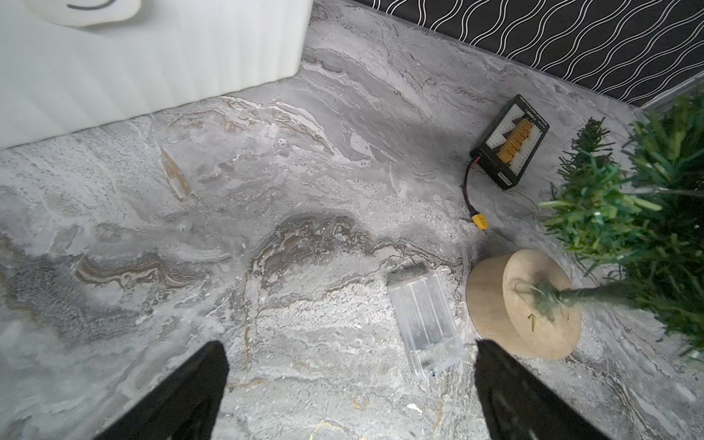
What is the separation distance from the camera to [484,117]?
392mm

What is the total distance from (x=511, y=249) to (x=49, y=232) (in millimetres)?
443

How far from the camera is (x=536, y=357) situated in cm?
24.7

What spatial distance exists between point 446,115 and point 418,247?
0.620 ft

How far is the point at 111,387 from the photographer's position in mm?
189

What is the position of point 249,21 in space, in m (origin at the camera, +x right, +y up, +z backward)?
(-0.080, 0.147, -0.206)

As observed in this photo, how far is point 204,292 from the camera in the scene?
0.724 feet

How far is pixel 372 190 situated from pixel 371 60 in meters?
0.181

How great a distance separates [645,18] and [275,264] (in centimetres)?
68.5

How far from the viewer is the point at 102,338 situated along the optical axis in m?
0.194

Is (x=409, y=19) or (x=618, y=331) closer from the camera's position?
(x=618, y=331)

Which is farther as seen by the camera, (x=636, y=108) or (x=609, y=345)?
(x=636, y=108)

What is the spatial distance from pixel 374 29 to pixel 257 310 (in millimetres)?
374

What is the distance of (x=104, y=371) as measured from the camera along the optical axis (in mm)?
190

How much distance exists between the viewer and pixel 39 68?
160mm

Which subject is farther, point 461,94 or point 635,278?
point 461,94

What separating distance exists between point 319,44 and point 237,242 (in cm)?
25.4

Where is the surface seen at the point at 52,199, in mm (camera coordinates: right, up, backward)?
(-230, 15, -207)

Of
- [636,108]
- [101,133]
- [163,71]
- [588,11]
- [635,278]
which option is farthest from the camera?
[636,108]

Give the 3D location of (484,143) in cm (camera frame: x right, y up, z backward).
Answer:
(17.4, 9.5, -34.9)

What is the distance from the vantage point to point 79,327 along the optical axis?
19.2 centimetres

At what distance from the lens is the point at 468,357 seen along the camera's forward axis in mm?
276

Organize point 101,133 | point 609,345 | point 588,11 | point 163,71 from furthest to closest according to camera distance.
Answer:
point 588,11, point 609,345, point 101,133, point 163,71
